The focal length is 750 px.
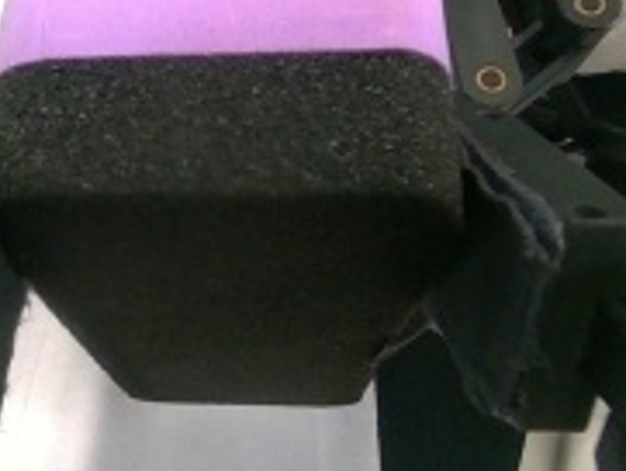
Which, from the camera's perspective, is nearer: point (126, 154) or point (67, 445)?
point (126, 154)

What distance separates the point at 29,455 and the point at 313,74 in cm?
16.2

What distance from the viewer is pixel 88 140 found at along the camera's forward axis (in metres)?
0.073

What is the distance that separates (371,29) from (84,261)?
0.040m

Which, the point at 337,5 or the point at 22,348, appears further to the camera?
the point at 22,348

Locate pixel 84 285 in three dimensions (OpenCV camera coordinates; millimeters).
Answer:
(-28, 6, 89)

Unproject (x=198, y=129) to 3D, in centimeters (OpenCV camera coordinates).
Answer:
(-1.1, -1.1, 7.4)

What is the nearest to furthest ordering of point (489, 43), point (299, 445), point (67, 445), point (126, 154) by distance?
point (126, 154)
point (489, 43)
point (67, 445)
point (299, 445)

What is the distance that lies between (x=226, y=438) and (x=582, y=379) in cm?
15.9

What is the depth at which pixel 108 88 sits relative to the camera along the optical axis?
7.3 cm

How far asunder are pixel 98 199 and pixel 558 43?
0.098m

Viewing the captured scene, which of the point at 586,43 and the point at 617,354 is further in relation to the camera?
the point at 586,43

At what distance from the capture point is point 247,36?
0.248 feet

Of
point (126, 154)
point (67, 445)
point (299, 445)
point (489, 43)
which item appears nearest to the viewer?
point (126, 154)

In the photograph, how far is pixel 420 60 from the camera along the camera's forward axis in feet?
0.259

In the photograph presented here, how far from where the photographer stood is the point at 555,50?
0.141 m

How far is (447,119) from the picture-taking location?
7.8 cm

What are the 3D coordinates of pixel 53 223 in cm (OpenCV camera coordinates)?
(-2.7, -0.1, 7.6)

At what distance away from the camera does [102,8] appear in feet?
0.246

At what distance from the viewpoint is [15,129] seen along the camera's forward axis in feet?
0.242

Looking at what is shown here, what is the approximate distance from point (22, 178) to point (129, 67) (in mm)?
16

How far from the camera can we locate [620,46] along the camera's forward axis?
0.291 metres

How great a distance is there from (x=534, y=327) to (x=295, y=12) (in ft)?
0.129
